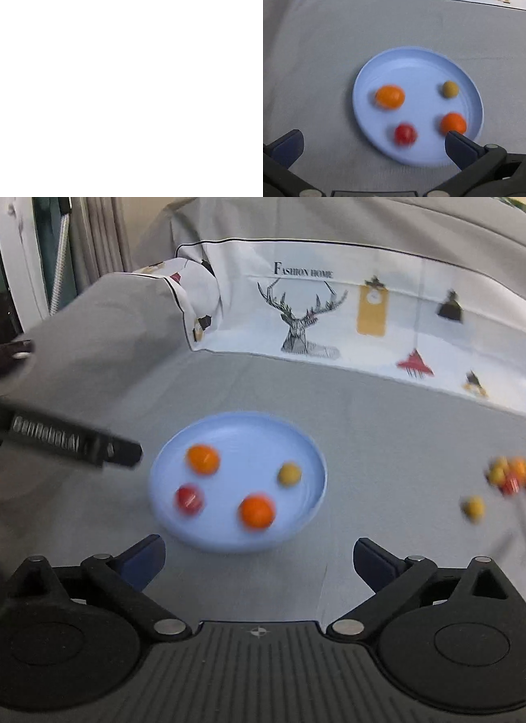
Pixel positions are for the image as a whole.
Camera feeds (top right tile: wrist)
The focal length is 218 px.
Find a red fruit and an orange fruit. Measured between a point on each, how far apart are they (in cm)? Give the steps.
Red fruit: at (405, 134), depth ~ 27.1 cm
Orange fruit: at (390, 96), depth ~ 29.8 cm
Gap across the image ~ 5.0 cm
Depth gap = 29.8 - 27.1 = 2.7 cm
Distance = sqrt(gap across the image**2 + depth gap**2) = sqrt(5.0**2 + 2.7**2) = 5.7 cm
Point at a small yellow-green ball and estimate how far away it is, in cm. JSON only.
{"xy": [450, 89], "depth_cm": 32.6}
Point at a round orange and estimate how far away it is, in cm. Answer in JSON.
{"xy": [453, 123], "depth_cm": 28.2}
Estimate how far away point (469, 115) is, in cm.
31.3
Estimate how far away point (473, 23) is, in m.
0.476
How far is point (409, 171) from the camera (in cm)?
26.2
